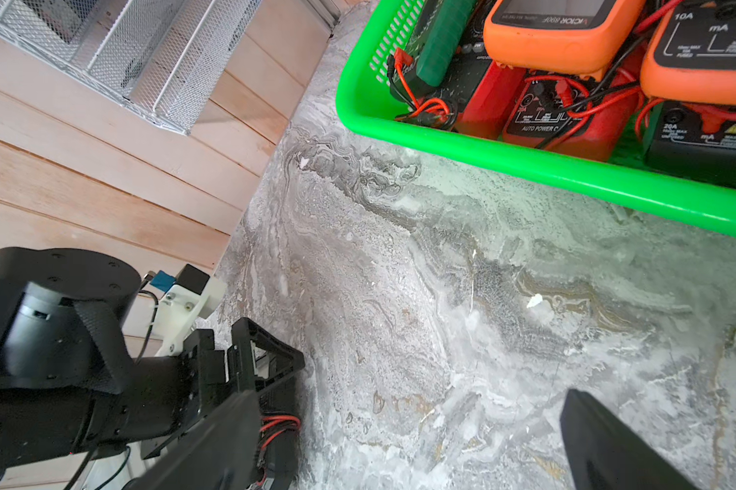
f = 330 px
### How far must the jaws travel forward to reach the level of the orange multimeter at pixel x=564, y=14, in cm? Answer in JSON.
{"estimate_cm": 16.0}

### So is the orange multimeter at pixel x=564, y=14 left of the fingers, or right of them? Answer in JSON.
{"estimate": "right"}

